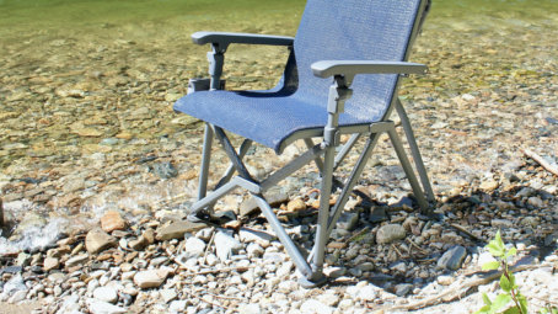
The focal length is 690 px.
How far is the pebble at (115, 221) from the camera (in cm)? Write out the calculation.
Opposite edges: (99, 222), (126, 222)
Physical span: about 12.0 cm
Span in pixels = 126 - 99 = 27 px
Distance from the camera = focal length * physical span / span in pixels = 690 * 12.0 / 27 = 306.7 cm
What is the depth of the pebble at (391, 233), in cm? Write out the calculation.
Opposite edges: (375, 235), (406, 232)
Physical span: about 13.0 cm
Span in pixels = sqrt((406 - 375)^2 + (235 - 232)^2) = 31 px
Distance from the camera = focal length * physical span / span in pixels = 690 * 13.0 / 31 = 289.4 cm
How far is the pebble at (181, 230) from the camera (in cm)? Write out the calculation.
Opposite edges: (155, 237), (206, 224)
Physical span: about 22.6 cm
Span in pixels = sqrt((206 - 155)^2 + (237 - 224)^2) = 53 px
Distance from the camera = focal length * physical span / span in pixels = 690 * 22.6 / 53 = 294.2 cm
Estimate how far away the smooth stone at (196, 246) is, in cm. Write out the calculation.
Opposite edges: (184, 245), (206, 245)
Physical span: about 9.0 cm
Span in pixels = 206 - 184 = 22 px
Distance from the camera = focal length * physical span / span in pixels = 690 * 9.0 / 22 = 282.3 cm
